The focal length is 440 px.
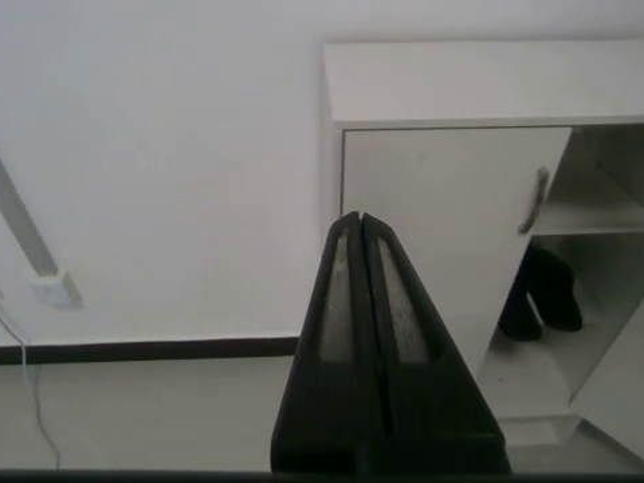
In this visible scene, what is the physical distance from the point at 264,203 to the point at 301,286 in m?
0.238

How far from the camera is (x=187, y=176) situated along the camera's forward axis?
809 millimetres

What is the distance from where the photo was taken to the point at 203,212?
0.861m

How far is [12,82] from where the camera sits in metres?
0.691

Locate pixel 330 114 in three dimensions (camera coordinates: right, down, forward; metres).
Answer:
(0.009, -0.138, 0.481)

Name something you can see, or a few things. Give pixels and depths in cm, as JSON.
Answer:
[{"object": "cabinet", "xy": [527, 81], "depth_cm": 53.9}]

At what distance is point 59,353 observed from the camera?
1.109 m

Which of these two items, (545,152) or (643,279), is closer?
(545,152)

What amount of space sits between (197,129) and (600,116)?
58.6 cm

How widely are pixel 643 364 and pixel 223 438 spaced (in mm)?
852

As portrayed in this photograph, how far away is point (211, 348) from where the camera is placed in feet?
3.671

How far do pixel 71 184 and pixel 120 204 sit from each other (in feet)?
0.288

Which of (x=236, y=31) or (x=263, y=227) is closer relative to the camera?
(x=236, y=31)

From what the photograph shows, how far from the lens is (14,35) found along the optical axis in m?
0.651

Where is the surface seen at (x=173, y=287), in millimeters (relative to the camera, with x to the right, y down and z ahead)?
(-334, 104, 990)

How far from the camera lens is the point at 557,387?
94.0 centimetres

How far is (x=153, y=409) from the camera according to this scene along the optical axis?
3.451 feet

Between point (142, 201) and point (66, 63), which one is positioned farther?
point (142, 201)
